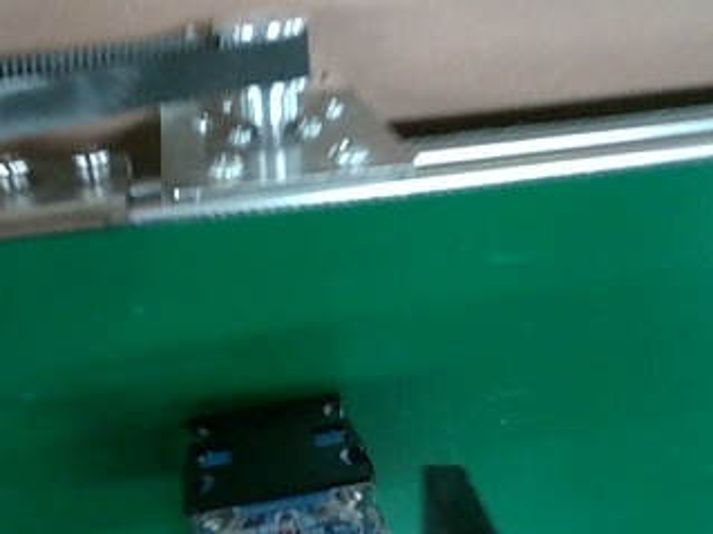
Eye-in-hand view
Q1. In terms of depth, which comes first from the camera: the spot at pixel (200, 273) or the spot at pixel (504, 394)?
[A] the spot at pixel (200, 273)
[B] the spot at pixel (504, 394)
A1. A

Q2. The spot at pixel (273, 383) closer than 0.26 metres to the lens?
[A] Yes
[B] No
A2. A

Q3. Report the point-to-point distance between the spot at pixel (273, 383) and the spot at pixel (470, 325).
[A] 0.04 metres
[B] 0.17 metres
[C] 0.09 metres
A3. A

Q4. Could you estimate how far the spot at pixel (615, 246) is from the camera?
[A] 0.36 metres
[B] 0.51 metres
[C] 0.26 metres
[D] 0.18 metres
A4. D

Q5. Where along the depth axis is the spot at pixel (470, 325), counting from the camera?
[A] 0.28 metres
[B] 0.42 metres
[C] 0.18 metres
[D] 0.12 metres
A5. C

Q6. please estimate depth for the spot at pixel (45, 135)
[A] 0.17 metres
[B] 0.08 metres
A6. A

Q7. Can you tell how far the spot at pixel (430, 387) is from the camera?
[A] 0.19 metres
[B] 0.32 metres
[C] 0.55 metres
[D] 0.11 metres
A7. A

